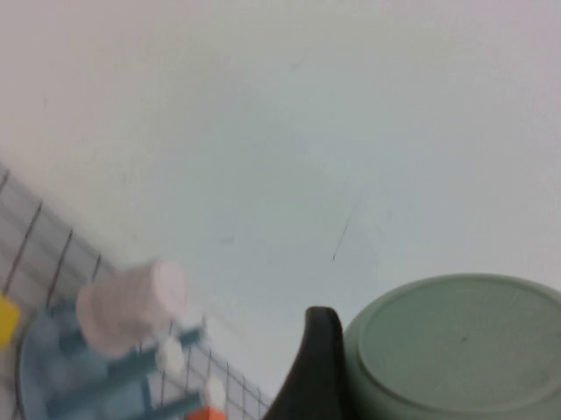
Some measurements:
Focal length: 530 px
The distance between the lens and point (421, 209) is 686 mm.
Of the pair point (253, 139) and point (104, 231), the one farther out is point (104, 231).
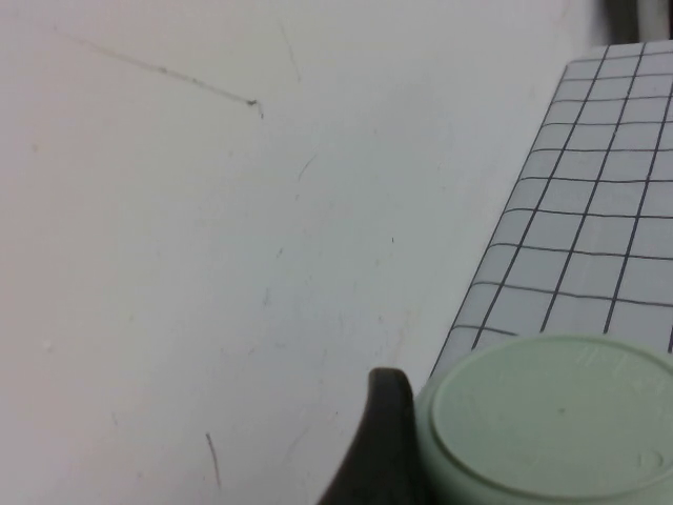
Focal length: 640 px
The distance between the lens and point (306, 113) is 336 mm.
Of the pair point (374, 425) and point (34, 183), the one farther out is point (34, 183).
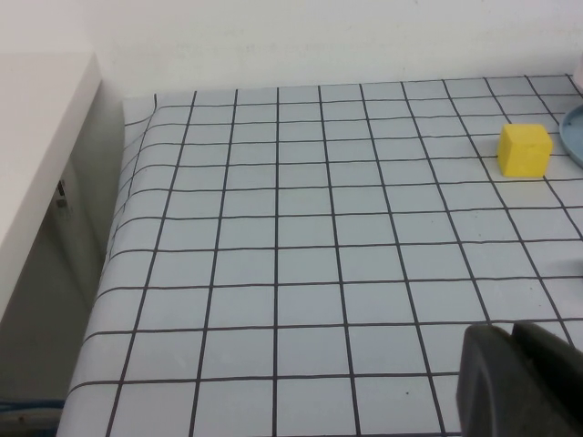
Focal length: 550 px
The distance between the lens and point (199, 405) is 363 mm.
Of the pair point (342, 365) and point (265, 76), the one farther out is point (265, 76).
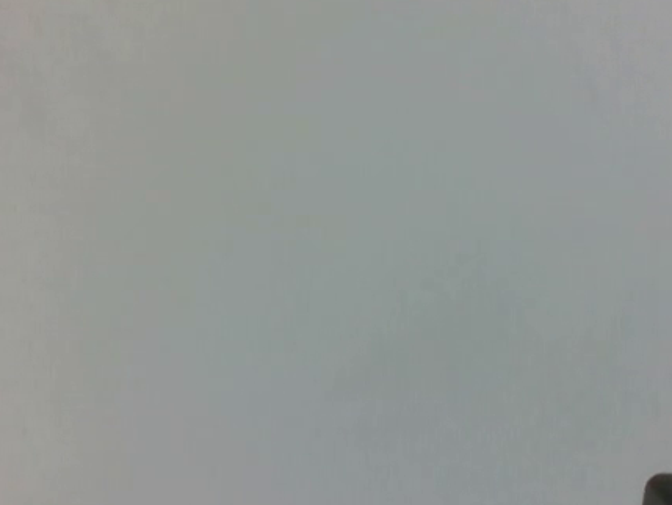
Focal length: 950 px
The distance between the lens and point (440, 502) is 710 mm.
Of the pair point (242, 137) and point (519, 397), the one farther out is point (519, 397).
